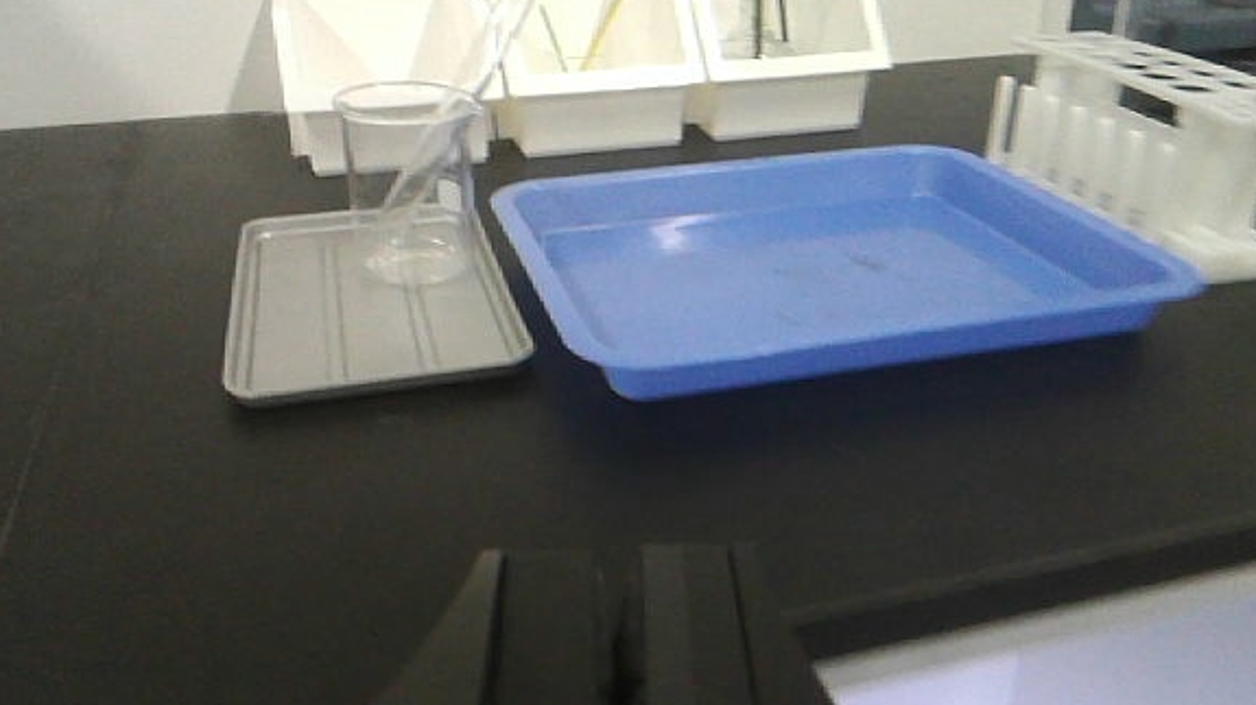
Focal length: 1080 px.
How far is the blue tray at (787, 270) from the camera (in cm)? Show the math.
Real size ~ 32.5 cm
Opposite edges: (540, 294), (1134, 237)
Size in pixels = sqrt((1134 - 540)**2 + (294 - 237)**2) = 597 px
Depth = focal length * real size / size in pixels = 1080 * 32.5 / 597 = 58.8 cm
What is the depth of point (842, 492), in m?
0.43
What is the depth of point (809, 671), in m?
0.09
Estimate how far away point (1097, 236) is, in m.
0.60
